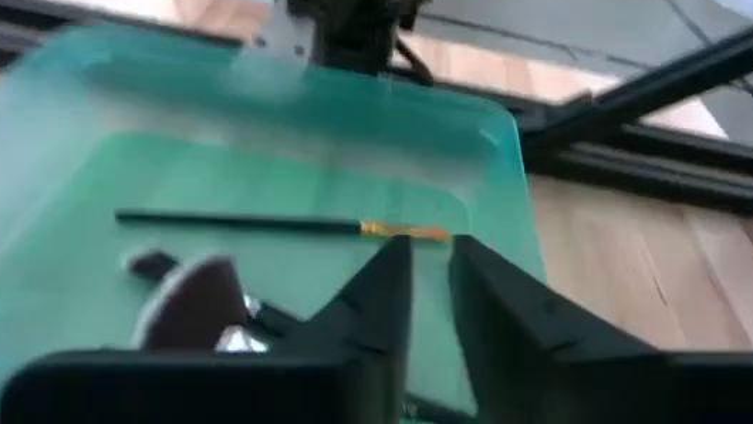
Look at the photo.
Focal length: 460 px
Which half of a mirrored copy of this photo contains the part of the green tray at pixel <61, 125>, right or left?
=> right
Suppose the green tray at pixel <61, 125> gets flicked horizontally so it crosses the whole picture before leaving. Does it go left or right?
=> right
